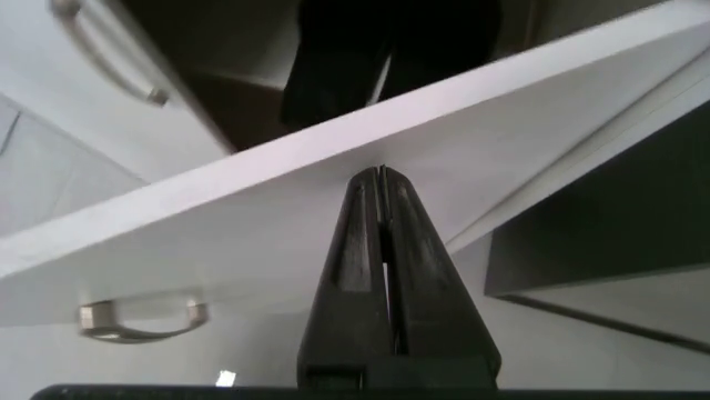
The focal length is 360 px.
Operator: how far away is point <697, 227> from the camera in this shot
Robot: Roughly 37.0 cm
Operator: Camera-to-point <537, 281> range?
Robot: Roughly 69.2 cm
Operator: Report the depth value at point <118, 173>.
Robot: Roughly 90.4 cm
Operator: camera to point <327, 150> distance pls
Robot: Roughly 15.1 cm
